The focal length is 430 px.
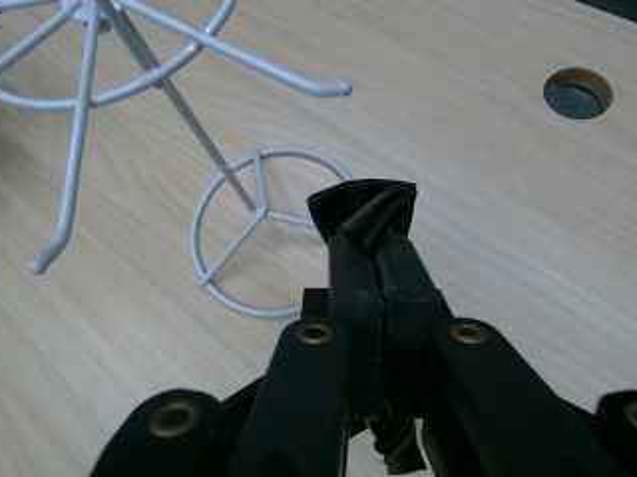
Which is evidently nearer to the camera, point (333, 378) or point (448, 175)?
point (333, 378)

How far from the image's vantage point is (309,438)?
0.051 m

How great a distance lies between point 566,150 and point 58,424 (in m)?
0.416

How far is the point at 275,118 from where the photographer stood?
1.218 feet

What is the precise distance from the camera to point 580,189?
0.304 m

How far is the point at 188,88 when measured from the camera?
0.401 metres

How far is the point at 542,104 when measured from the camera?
33.3 cm

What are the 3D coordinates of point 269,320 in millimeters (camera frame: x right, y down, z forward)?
(-34, 59, 308)

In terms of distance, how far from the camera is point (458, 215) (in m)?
0.312

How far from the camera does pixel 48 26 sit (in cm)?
14.3

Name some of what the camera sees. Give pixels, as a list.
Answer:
- strap (359, 203)

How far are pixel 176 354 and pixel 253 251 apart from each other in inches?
3.63

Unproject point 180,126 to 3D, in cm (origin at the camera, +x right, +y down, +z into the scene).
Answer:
(-12.2, -10.0, 38.5)

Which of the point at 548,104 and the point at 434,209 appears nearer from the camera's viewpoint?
the point at 434,209

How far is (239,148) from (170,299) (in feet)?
0.445

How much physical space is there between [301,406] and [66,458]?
1.051ft

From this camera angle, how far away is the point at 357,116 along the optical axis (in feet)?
1.174

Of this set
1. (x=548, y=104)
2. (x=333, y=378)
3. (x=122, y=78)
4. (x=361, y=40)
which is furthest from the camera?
(x=122, y=78)
